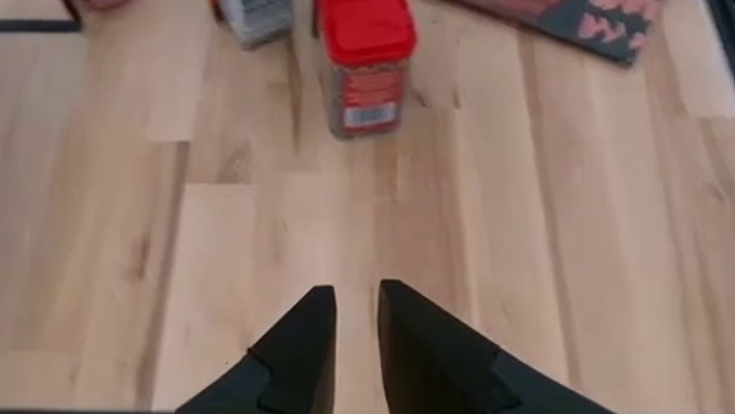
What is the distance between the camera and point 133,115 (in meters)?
0.352

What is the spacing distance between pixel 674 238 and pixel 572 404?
31.6 cm

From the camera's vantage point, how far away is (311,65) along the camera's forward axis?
0.379 meters

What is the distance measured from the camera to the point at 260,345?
0.248 feet

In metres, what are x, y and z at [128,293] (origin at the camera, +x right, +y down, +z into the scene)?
(-0.139, 0.050, 0.300)

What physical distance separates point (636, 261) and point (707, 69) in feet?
0.531

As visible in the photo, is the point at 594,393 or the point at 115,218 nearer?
the point at 594,393

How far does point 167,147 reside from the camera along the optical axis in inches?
13.51

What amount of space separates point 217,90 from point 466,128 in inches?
6.72

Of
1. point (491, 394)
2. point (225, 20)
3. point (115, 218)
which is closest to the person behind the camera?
point (491, 394)

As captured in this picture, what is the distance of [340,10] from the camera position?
0.293 m

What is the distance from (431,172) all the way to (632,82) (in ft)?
0.519

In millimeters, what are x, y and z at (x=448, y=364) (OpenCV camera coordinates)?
(10, 21, 72)

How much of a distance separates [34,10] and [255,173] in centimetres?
23.0

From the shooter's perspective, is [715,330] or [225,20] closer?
[715,330]

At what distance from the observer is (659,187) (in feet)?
1.154

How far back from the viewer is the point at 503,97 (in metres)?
0.375

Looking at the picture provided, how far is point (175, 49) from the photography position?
0.378 meters

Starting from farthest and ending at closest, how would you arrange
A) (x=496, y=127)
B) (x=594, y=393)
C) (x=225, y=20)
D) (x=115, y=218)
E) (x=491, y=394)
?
1. (x=225, y=20)
2. (x=496, y=127)
3. (x=115, y=218)
4. (x=594, y=393)
5. (x=491, y=394)

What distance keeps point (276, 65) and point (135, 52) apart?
10.4cm

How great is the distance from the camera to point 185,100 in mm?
360

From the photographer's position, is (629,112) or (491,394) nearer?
(491,394)

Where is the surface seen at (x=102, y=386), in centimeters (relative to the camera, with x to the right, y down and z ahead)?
(-14.4, 9.8, 27.7)
